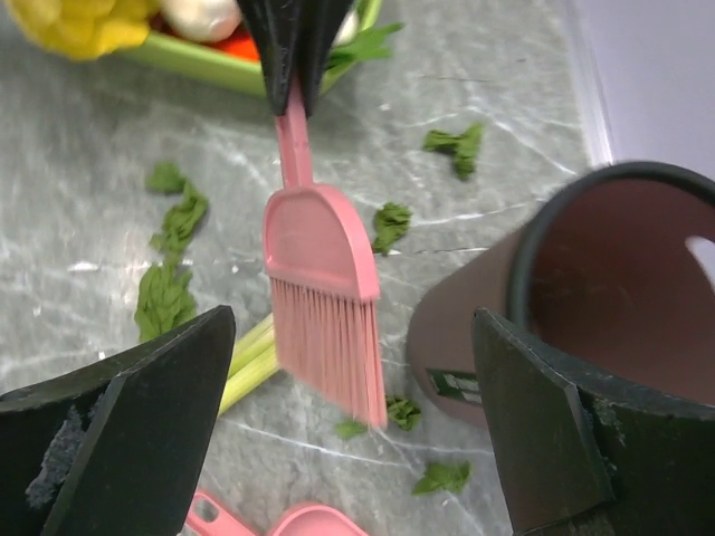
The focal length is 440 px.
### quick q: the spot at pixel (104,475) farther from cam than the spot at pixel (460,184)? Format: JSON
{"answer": false}

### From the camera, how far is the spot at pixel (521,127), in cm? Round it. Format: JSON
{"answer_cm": 56}

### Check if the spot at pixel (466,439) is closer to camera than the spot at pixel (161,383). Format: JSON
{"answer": false}

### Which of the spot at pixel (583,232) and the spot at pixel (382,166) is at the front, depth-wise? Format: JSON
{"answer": "spot at pixel (583,232)"}

